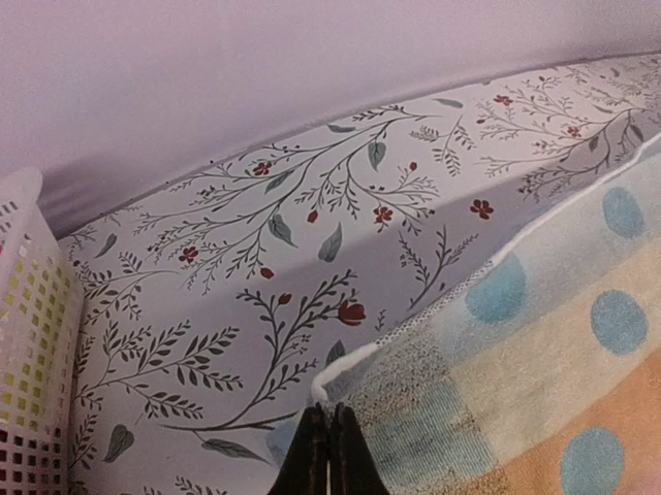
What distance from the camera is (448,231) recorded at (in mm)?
223

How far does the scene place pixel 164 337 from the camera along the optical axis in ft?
0.693

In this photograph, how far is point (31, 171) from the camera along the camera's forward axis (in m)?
0.173

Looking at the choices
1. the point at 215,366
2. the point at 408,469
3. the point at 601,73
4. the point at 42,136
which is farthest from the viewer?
the point at 601,73

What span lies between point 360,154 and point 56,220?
31.0cm

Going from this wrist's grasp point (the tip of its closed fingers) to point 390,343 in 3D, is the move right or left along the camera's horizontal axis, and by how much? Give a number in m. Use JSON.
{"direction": "right", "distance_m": 0.034}

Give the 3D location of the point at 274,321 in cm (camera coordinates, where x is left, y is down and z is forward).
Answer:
(3.2, 4.7, 20.7)

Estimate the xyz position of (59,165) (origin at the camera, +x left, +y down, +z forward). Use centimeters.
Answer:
(24.7, -7.1, 25.4)

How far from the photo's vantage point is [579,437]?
0.446ft

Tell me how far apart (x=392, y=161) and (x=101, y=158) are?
0.841 feet

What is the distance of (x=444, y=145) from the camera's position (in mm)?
268

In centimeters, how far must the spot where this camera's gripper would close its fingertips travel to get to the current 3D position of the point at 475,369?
11.0

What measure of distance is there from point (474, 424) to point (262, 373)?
0.392 ft

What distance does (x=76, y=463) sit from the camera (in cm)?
16.4

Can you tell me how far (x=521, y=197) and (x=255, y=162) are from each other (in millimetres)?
213

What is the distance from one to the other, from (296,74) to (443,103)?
0.137 meters

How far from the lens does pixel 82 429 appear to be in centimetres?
17.8

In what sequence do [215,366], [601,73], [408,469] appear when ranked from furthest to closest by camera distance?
[601,73], [215,366], [408,469]

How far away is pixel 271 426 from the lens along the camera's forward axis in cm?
17.2

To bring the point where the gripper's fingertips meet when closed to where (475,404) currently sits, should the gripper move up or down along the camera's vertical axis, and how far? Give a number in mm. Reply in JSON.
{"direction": "down", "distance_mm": 32}

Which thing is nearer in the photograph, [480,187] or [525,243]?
[525,243]

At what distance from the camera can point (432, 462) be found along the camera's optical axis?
14.8 centimetres

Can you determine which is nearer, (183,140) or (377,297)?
(377,297)

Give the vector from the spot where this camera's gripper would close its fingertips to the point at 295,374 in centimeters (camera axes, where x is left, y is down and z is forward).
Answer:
(1.8, 2.2, 9.4)

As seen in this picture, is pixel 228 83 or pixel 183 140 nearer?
pixel 228 83

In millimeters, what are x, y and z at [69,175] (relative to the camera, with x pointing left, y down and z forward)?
(243, -63, 267)

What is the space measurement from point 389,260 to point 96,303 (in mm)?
224
